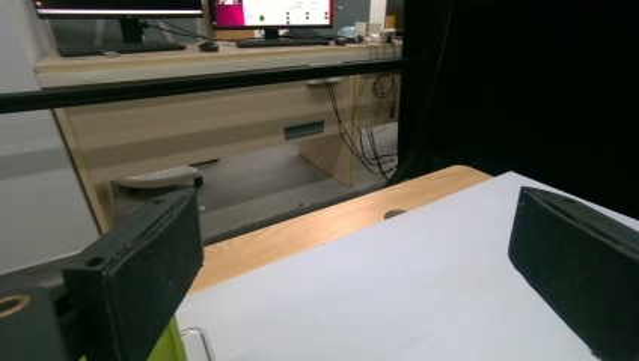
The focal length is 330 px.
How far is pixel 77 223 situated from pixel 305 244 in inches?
44.83

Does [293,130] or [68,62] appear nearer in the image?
[68,62]

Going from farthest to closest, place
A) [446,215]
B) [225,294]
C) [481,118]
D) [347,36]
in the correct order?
[347,36], [481,118], [446,215], [225,294]

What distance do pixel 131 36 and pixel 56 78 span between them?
0.582 meters

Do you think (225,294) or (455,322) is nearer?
(455,322)

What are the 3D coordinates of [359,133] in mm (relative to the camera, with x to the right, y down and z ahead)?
(211, -240, 1710)

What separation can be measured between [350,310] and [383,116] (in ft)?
5.068

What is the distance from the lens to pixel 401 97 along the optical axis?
1.467m

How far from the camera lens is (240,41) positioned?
1.499 m

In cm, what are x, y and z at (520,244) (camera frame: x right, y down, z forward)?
(5.4, 1.8, 8.7)

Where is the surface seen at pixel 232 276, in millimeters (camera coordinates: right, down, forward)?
(-101, 114, 382)

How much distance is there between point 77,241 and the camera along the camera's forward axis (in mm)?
1204

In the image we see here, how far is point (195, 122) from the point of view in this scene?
1.279 m

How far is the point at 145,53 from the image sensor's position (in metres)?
1.241

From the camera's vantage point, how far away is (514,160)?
132.6cm

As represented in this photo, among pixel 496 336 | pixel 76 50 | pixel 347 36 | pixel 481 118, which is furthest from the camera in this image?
pixel 347 36

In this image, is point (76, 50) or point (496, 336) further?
point (76, 50)

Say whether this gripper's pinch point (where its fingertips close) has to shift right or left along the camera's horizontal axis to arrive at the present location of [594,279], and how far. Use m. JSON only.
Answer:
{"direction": "right", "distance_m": 0.046}

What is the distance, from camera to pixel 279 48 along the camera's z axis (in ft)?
4.583

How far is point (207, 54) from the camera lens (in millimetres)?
1212

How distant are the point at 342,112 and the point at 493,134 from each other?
679 mm

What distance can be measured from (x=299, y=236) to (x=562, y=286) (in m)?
0.388

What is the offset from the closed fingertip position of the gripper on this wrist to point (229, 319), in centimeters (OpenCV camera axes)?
(-9.4, 12.5, 19.1)

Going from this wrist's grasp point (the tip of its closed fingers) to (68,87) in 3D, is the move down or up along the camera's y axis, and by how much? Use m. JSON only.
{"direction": "up", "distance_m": 0.236}

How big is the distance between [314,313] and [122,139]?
1.149m

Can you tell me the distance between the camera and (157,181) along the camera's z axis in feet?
5.497

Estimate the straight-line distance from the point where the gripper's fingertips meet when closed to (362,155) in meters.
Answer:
1.715
